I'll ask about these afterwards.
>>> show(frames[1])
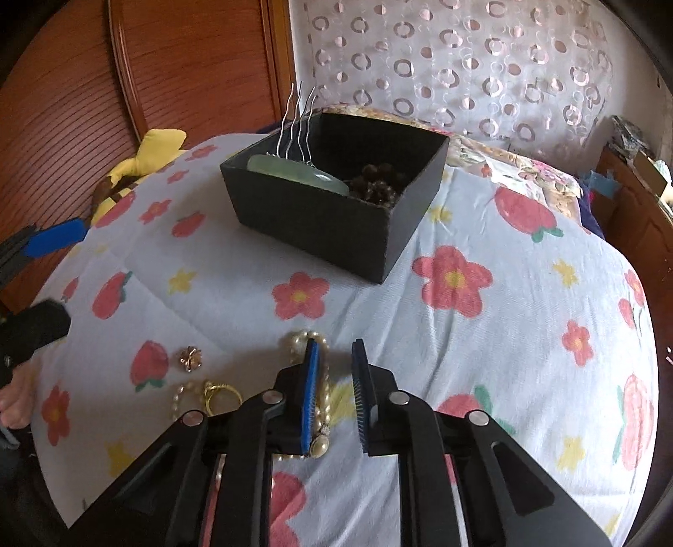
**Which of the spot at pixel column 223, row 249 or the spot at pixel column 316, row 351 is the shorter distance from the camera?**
spot at pixel column 316, row 351

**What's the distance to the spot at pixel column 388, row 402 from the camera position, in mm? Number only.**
77

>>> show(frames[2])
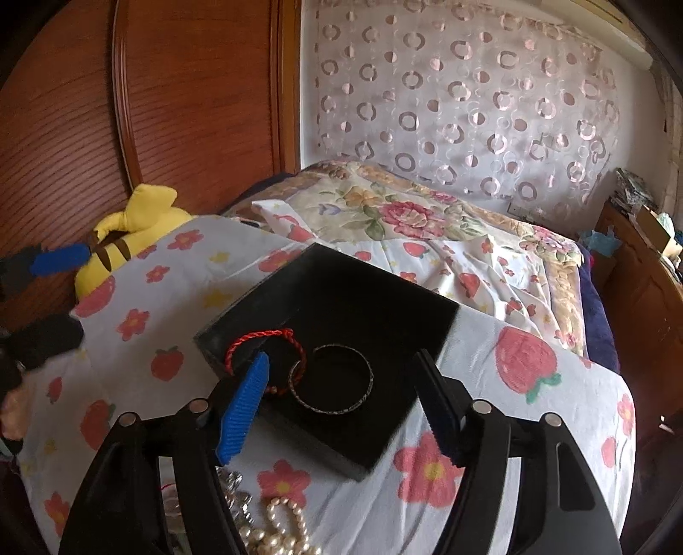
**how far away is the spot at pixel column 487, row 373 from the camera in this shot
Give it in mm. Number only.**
190

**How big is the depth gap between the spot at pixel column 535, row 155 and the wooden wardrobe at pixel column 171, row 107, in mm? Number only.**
676

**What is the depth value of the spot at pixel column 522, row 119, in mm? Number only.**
1138

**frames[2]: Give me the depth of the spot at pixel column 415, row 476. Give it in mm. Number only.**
134

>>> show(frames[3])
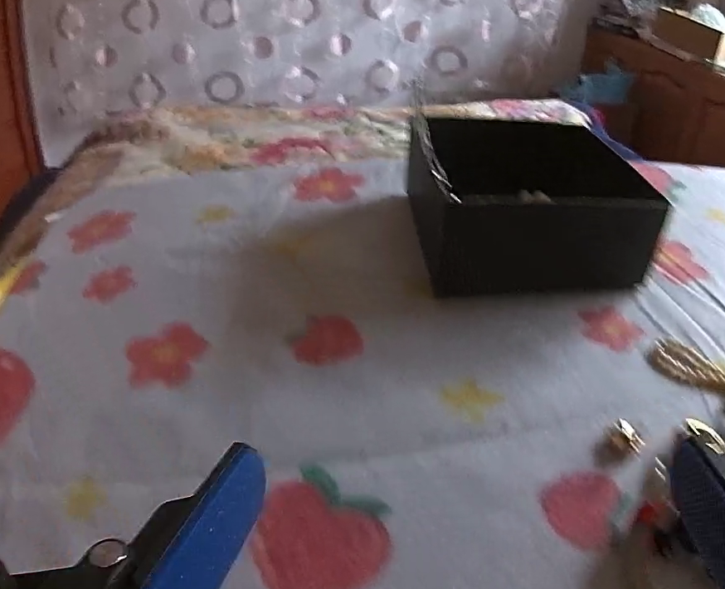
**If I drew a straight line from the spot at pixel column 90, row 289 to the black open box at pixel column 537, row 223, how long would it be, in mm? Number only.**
253

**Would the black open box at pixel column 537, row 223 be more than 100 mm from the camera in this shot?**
Yes.

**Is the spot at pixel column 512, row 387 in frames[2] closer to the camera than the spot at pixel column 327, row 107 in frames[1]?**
Yes.

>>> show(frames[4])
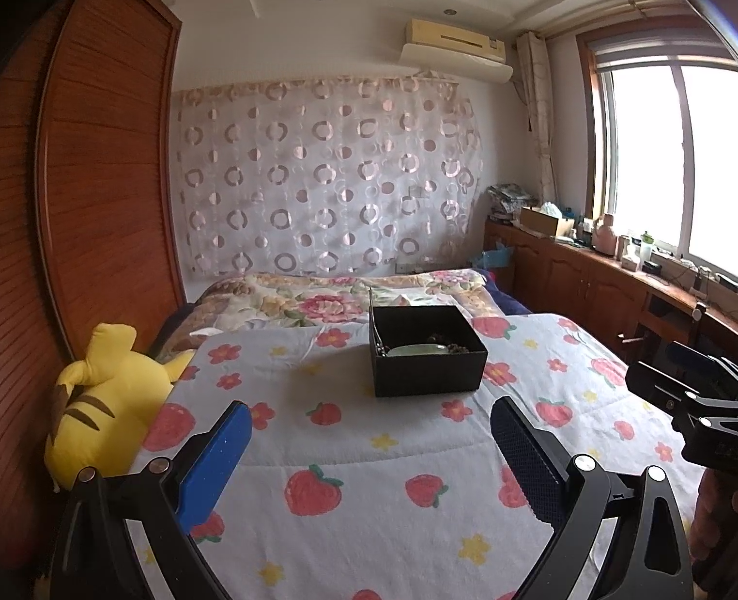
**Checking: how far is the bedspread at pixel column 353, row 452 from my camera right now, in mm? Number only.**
252

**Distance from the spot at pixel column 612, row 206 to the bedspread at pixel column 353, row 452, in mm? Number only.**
2254

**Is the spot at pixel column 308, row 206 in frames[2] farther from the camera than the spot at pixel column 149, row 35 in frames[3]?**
No.

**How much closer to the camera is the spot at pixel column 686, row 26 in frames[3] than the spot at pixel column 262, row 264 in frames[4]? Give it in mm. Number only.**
718

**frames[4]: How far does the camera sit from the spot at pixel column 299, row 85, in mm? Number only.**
1675

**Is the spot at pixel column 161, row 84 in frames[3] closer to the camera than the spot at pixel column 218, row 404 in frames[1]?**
No.

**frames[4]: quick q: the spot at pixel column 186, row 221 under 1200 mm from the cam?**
No.

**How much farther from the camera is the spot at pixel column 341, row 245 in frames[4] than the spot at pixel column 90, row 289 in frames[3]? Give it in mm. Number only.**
1905

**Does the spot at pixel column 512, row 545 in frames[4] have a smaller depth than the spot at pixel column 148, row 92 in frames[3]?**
Yes.

